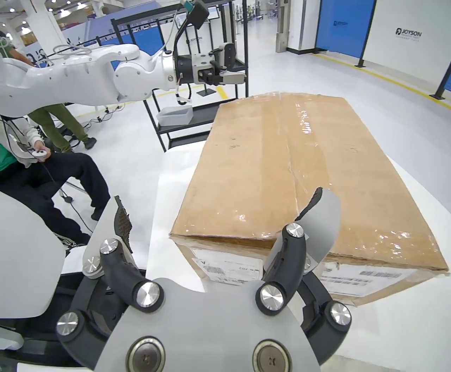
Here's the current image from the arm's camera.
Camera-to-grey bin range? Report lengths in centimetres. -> The camera sees the grey bin at a depth of 136 centimetres.
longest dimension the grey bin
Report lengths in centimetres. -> The longest visible dimension of the grey bin is 29 centimetres.
